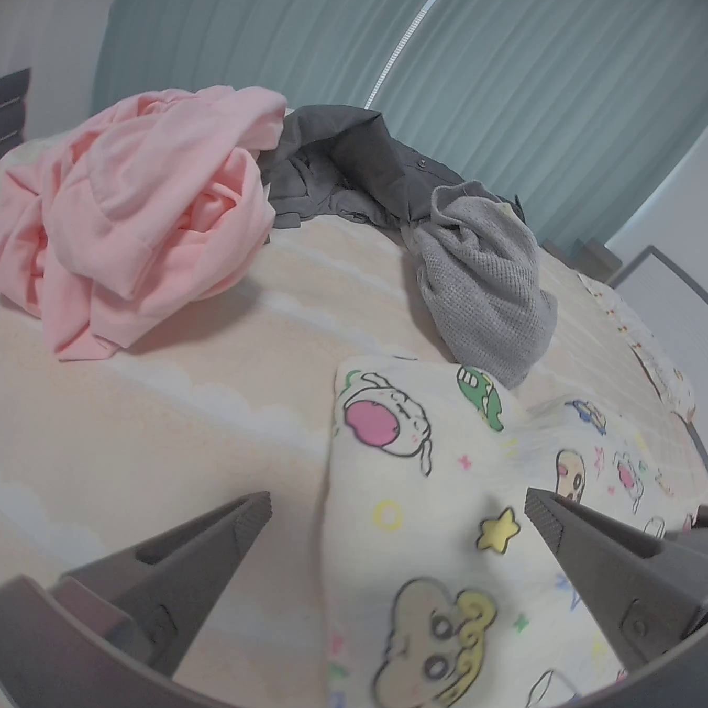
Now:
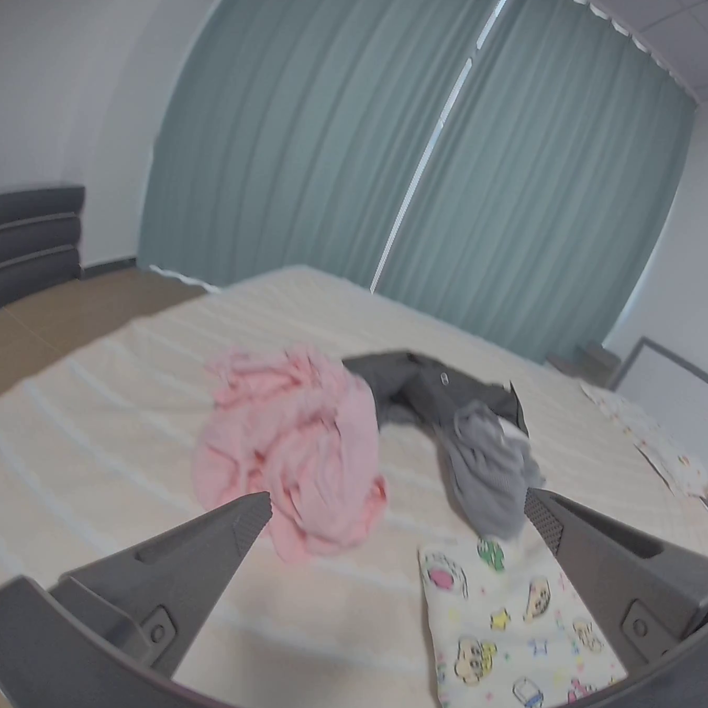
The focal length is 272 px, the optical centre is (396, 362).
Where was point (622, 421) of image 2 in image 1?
[619, 319]
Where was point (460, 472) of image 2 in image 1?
[433, 259]
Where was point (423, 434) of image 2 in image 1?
[385, 236]
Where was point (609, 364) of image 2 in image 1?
[611, 264]
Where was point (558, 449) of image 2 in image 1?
[560, 313]
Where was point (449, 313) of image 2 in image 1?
hidden
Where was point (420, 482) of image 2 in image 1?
[366, 280]
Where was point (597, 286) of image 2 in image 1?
[611, 179]
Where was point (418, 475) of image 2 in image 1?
[364, 273]
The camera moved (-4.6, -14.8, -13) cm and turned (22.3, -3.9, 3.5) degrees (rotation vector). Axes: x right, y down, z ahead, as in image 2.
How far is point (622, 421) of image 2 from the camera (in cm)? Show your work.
Same point in image 1: (619, 319)
Lens distortion: too large to triangulate
Estimated depth ~ 98.3 cm
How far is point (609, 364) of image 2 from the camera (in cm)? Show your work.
Same point in image 1: (611, 264)
Lens distortion: too large to triangulate
Estimated depth ~ 151.8 cm
